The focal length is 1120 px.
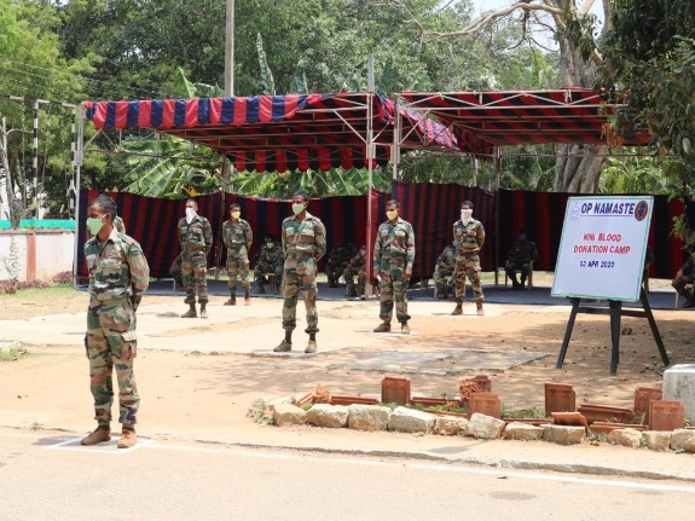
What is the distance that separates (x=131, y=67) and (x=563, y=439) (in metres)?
39.5

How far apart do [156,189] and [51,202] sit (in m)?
18.9

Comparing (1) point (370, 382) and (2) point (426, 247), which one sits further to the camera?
(2) point (426, 247)

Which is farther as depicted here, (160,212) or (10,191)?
(10,191)

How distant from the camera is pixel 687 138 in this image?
11.7 metres

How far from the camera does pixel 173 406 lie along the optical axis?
33.1ft

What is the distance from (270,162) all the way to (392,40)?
1713 cm

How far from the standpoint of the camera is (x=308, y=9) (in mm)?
41795

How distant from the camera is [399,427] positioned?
877 centimetres

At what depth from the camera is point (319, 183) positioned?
32671mm

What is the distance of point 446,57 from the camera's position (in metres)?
43.6

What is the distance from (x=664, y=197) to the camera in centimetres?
2434

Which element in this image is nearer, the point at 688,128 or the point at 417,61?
the point at 688,128

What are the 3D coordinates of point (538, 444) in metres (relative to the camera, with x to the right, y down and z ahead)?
(1.41, 1.35, 8.30)

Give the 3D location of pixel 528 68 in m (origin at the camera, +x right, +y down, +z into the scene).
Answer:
(6.71, -7.12, 41.70)

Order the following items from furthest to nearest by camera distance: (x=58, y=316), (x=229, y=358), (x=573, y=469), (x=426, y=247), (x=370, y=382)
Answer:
(x=426, y=247) > (x=58, y=316) > (x=229, y=358) > (x=370, y=382) > (x=573, y=469)

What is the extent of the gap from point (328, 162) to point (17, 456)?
61.9ft

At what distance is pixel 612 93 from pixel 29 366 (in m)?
7.94

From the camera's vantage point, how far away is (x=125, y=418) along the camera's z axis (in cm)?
820

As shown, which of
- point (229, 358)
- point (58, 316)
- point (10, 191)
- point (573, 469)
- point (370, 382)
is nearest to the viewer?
point (573, 469)

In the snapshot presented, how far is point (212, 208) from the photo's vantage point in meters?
26.6

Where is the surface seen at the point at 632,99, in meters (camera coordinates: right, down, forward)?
(3.38, -1.90, 13.35)

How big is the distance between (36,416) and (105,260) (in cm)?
211
